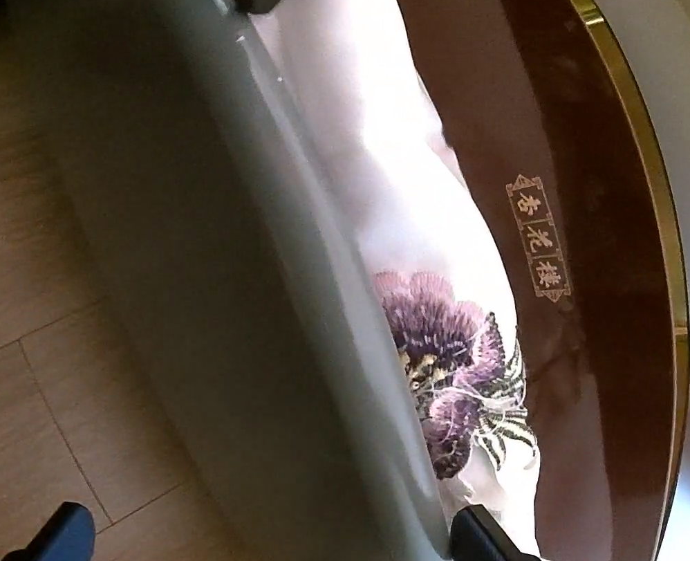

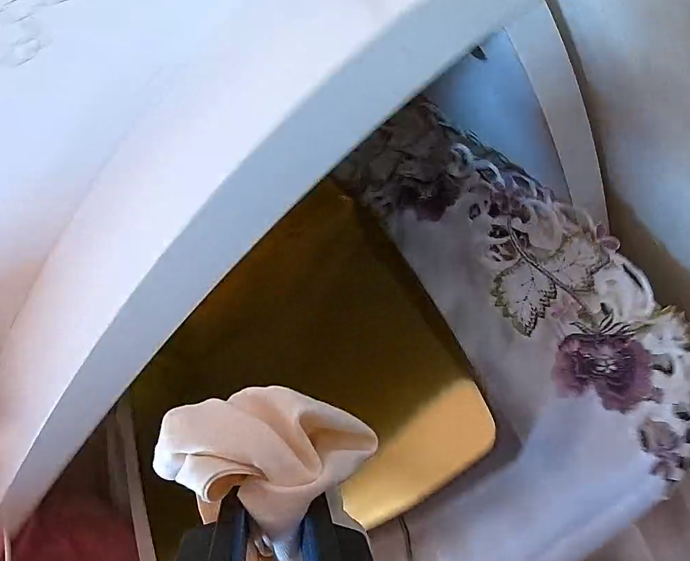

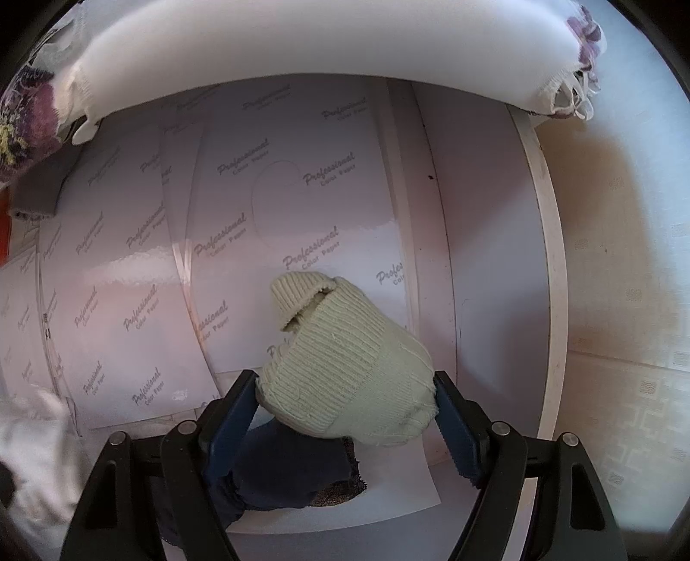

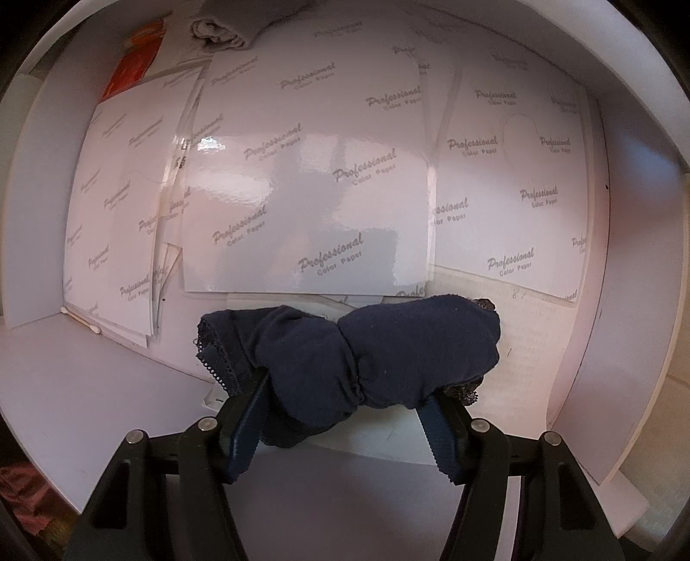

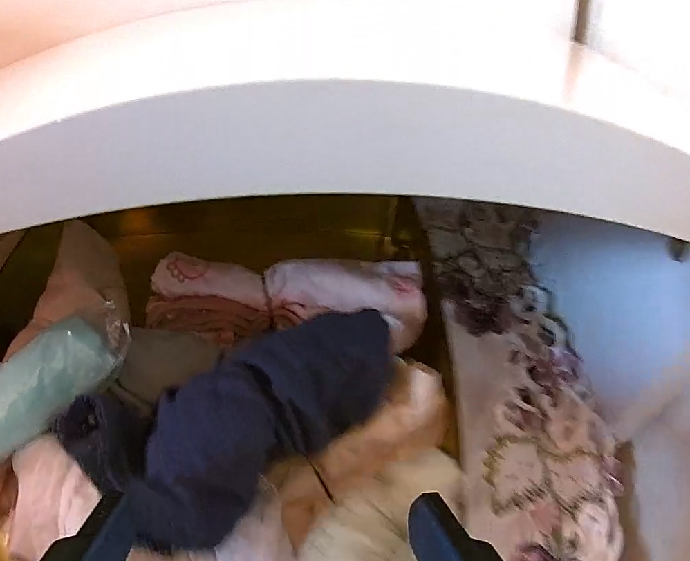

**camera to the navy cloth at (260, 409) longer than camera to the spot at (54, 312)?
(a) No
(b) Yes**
(a) No

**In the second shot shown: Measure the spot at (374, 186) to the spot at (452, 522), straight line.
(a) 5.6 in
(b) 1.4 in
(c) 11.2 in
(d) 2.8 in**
(c) 11.2 in

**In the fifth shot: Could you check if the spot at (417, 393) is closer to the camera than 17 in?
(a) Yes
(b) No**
(a) Yes

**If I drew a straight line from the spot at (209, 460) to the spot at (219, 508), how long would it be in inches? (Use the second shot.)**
0.5 in

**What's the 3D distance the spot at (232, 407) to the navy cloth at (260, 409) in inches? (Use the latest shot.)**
0.4 in

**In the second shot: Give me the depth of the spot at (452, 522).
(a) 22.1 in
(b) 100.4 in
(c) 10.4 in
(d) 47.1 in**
(c) 10.4 in

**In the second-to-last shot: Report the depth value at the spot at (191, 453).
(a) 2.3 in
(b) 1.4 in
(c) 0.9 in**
(a) 2.3 in

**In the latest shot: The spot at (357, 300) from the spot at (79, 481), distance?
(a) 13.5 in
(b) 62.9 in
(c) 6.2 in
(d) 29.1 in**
(c) 6.2 in

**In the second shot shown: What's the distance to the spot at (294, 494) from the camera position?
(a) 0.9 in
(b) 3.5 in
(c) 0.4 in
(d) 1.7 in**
(b) 3.5 in

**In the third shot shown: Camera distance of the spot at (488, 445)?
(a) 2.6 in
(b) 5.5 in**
(a) 2.6 in

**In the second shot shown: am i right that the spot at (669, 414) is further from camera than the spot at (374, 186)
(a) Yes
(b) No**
(b) No

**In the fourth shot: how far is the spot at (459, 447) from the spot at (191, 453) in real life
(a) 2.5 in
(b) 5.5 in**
(a) 2.5 in

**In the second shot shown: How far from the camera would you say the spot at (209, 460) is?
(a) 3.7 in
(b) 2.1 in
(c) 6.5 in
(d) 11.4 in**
(a) 3.7 in

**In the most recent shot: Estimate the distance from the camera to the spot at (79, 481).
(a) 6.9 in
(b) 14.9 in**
(a) 6.9 in

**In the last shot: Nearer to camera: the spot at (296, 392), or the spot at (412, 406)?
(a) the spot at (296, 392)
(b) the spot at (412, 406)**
(a) the spot at (296, 392)

